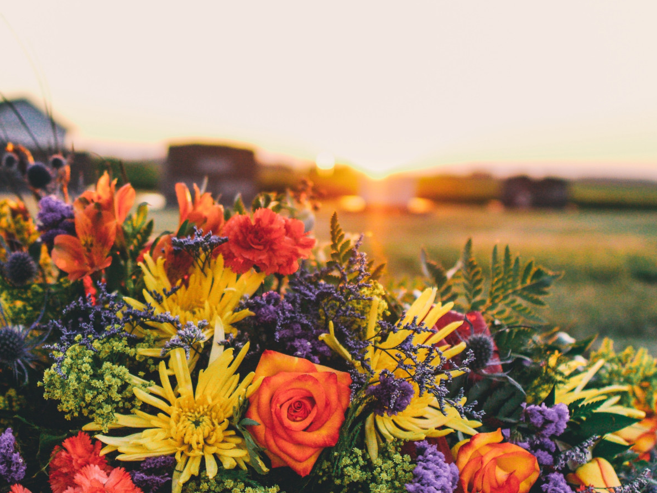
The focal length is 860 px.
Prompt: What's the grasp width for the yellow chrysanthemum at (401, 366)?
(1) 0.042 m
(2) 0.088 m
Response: (2) 0.088 m

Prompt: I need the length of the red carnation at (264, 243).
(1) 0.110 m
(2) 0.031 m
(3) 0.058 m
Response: (3) 0.058 m

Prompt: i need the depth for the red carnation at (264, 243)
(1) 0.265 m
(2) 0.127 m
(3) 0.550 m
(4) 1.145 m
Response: (3) 0.550 m

